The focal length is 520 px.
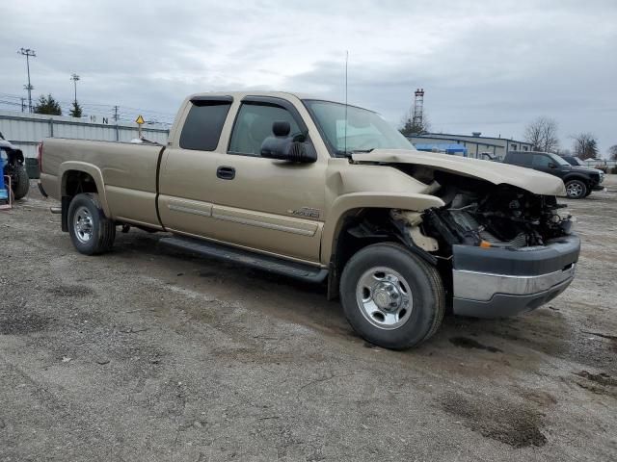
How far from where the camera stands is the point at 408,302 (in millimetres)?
3756

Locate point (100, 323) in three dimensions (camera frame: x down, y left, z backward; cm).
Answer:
(76, 171, -424)

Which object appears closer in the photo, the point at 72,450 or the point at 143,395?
the point at 72,450

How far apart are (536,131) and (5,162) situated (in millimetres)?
74768

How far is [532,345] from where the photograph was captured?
421 cm

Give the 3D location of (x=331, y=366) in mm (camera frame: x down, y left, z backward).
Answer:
(948, -159, -3607)

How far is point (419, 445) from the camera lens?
2.70m

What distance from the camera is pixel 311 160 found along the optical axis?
423cm

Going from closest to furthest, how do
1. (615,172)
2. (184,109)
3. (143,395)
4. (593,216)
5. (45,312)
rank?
(143,395)
(45,312)
(184,109)
(593,216)
(615,172)

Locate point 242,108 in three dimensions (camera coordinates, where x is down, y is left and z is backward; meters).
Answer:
(-1.20, 0.64, -5.02)

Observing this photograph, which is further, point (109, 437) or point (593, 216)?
point (593, 216)

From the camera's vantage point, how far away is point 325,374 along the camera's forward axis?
3467 mm

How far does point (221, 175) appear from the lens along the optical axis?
489cm

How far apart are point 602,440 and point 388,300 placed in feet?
5.16

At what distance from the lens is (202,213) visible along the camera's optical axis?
16.6ft

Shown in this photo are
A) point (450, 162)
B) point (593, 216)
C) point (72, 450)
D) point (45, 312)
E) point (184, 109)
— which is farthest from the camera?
point (593, 216)

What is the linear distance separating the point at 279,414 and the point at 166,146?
11.6ft

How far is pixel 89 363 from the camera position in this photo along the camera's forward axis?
349 centimetres

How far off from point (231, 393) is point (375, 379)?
0.95m

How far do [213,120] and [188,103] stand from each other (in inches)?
21.3

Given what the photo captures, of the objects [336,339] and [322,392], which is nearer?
[322,392]

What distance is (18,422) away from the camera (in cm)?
274

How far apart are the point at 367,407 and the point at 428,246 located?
1.26 metres
